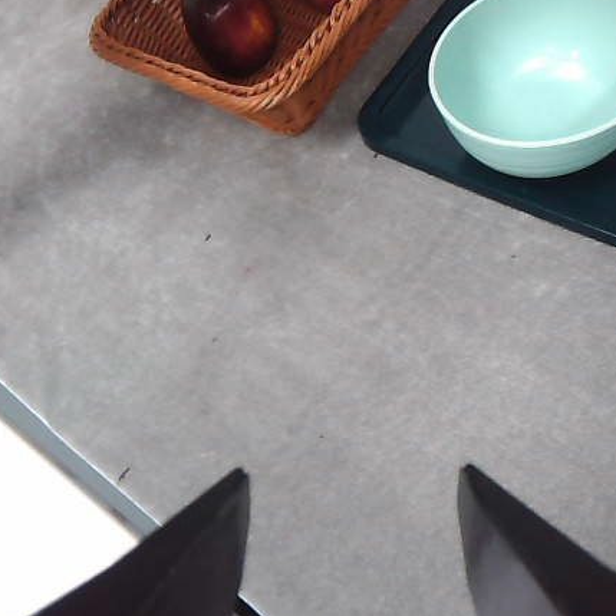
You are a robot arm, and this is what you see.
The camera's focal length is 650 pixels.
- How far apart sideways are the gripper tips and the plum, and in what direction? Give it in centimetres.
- 8.2 cm to the left.
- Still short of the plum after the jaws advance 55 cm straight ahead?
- No.
